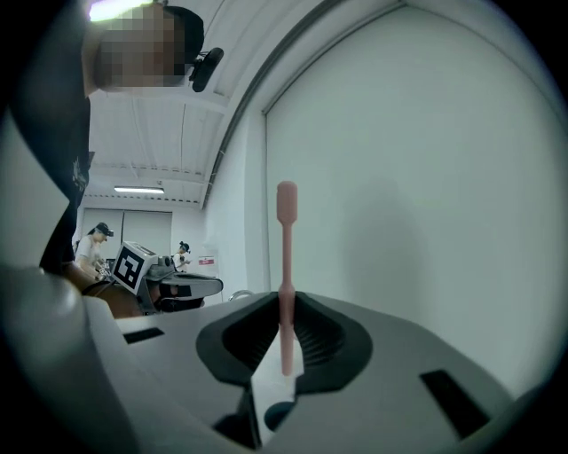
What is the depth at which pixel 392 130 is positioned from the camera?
12.76 inches

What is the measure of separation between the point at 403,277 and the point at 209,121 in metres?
2.320

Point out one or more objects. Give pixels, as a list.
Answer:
- pink toothbrush [286,258]

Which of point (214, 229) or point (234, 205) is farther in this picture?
point (214, 229)

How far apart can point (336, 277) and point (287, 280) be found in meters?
0.460

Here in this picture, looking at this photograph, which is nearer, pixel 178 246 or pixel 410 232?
pixel 410 232

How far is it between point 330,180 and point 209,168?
235.6cm

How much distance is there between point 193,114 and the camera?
1210mm

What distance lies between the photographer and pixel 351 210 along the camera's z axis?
45.5 centimetres

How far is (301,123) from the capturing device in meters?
0.702

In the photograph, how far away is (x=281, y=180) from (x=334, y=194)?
40.4 centimetres

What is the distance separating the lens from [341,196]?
1.608 feet

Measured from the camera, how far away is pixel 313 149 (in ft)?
2.022

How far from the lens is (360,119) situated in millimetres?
414

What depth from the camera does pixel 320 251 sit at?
552 millimetres

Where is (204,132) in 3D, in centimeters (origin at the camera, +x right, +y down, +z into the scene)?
(-117.5, -135.2, 154.2)

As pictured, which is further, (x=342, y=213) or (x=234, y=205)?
(x=234, y=205)

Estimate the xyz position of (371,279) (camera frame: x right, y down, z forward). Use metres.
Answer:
(0.279, 0.177, 0.375)
